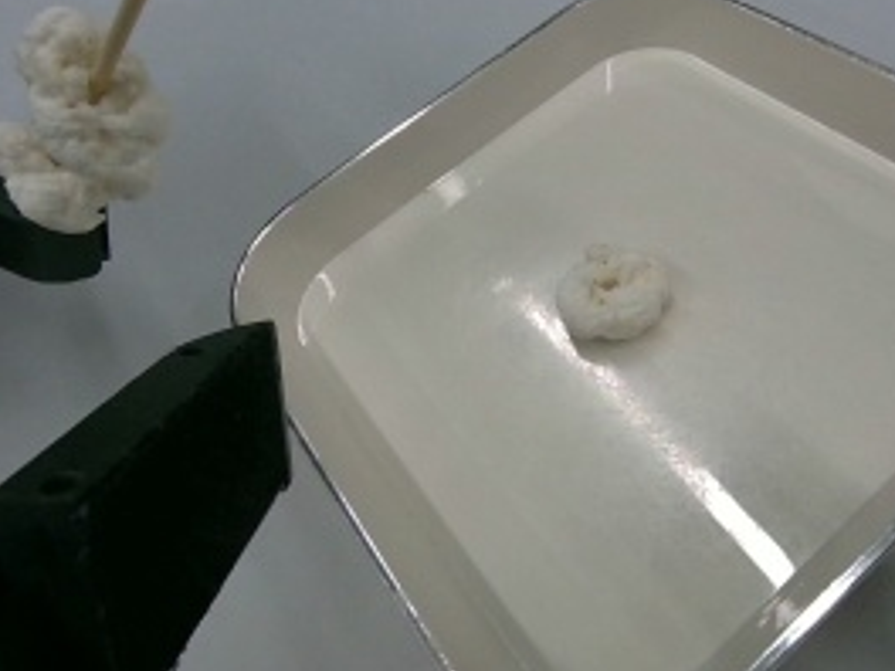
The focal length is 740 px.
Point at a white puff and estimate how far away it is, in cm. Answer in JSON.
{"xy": [615, 289], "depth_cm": 15.7}
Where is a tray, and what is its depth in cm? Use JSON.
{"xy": [628, 499], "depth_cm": 14.1}
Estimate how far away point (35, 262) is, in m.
0.146
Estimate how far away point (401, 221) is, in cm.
20.0
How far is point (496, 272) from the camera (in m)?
0.182
